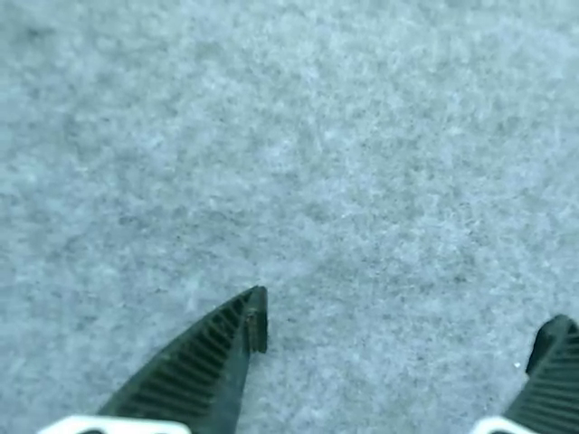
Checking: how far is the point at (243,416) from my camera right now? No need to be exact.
5 inches
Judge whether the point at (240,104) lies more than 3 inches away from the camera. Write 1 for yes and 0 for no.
1
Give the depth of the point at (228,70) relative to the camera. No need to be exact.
5 inches
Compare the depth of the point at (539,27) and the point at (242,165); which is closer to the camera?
The point at (242,165)
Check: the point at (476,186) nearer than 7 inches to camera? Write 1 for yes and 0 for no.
1
